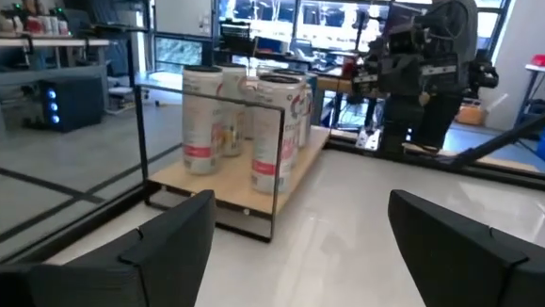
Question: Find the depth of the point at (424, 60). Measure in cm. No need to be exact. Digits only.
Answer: 53

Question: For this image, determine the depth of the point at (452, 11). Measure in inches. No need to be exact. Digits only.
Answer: 22

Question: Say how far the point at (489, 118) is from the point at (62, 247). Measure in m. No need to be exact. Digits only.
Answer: 4.56

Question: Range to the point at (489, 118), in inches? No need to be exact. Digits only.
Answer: 148

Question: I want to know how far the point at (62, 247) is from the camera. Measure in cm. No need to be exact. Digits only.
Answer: 35

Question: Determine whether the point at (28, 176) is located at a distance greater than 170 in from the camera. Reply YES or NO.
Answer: NO

